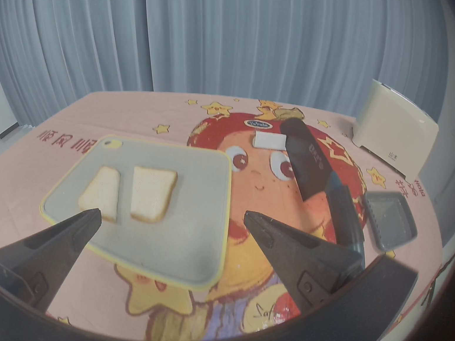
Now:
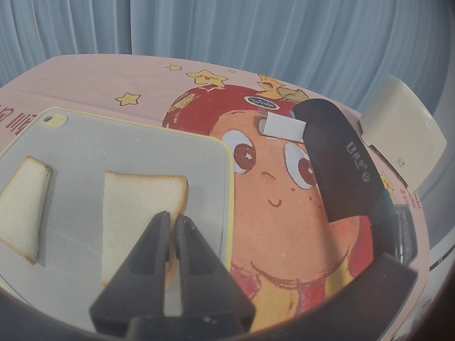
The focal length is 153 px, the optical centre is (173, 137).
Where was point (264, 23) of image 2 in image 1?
[266, 48]
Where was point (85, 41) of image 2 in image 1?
[110, 75]
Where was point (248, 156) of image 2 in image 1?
[242, 161]
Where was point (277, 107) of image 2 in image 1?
[270, 126]
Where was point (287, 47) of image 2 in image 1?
[290, 66]
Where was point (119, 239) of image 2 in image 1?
[167, 204]
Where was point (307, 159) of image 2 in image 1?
[288, 161]
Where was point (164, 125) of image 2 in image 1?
[188, 145]
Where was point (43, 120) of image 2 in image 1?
[104, 143]
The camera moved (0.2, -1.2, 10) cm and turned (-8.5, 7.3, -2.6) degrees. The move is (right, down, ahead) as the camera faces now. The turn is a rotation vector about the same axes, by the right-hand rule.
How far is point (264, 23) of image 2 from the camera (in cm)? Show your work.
In image 1: (266, 48)
Lens distortion: too large to triangulate
Depth by eye ~ 58.5 cm
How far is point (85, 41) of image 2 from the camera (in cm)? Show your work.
In image 1: (110, 75)
Lens distortion: too large to triangulate
Depth by eye ~ 84.8 cm
